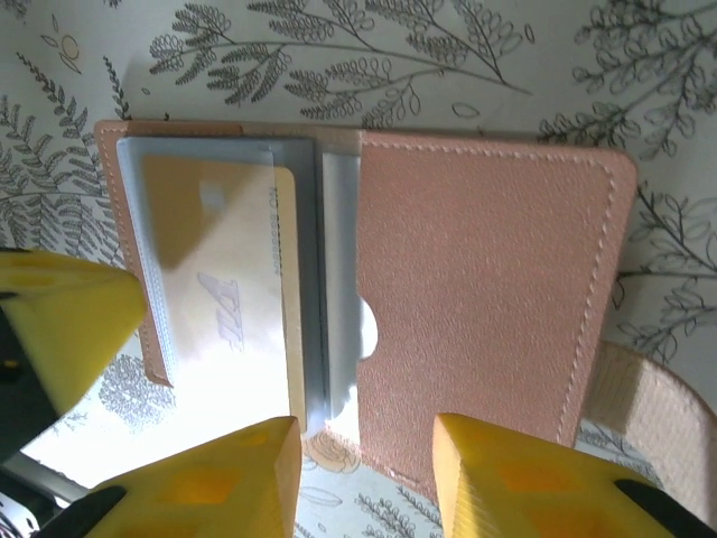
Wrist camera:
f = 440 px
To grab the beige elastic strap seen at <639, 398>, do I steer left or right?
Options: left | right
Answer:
right
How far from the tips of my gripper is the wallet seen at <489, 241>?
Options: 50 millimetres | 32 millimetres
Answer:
50 millimetres
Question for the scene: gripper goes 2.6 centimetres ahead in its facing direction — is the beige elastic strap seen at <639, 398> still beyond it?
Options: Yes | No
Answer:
No
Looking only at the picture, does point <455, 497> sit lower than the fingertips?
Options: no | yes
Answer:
yes
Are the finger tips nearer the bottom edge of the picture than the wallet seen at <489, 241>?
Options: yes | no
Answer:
yes
